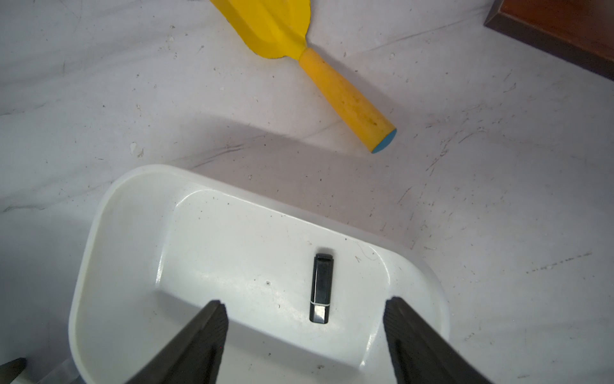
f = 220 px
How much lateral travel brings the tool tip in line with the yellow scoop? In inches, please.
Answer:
1.3 left
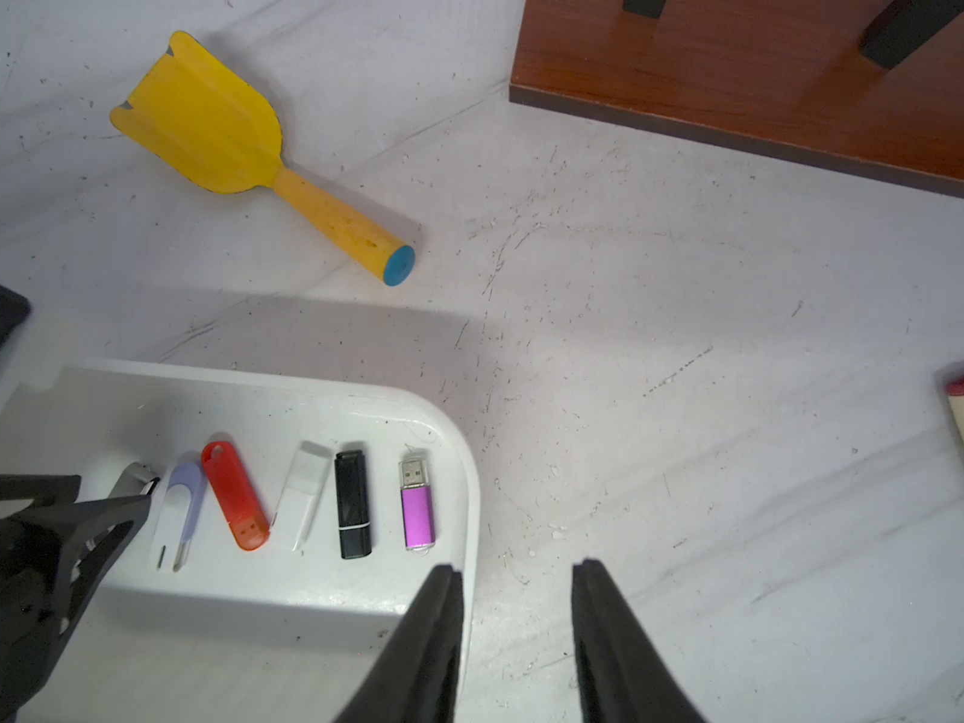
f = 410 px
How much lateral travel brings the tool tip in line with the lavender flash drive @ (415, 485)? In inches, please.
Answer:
2.4 left
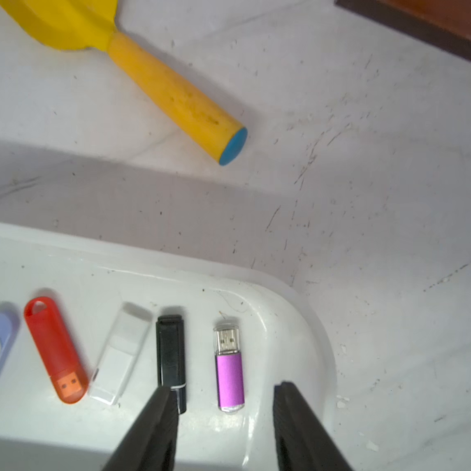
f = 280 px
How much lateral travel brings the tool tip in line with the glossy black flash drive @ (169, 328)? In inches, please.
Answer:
1.4 left
